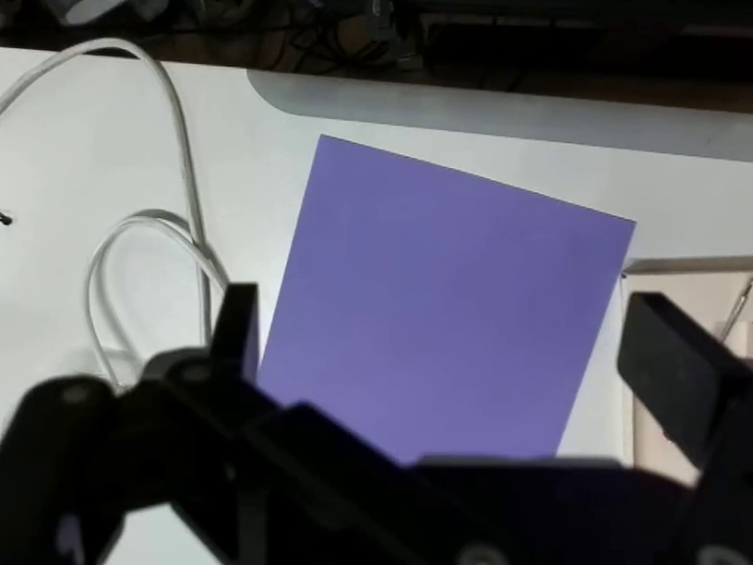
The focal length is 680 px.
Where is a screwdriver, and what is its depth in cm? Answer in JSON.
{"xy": [736, 306], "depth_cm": 47.9}
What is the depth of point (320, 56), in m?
1.304
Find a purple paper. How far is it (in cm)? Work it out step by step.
Position in the image: (452, 269)
Edges: (284, 273), (589, 361)
Span in the image = √((589 − 284)² + (361 − 273)²) = 317 px
True span ≈ 26.0 cm
Depth = focal length × true span ÷ span in the image = 680 × 26.0 ÷ 317 = 55.8 cm
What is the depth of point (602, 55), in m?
1.152
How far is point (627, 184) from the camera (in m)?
0.516
